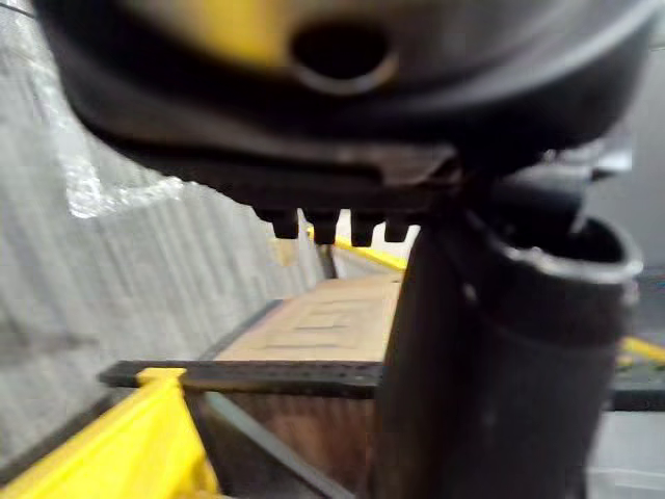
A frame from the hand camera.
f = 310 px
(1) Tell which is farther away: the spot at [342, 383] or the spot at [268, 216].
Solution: The spot at [342, 383]
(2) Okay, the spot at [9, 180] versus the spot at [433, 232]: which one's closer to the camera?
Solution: The spot at [433, 232]
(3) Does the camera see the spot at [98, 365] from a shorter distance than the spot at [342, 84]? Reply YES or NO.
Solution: NO
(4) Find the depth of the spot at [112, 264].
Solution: ~700 mm
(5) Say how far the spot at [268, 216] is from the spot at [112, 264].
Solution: ~797 mm
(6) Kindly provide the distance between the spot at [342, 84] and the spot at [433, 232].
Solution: ~31 mm
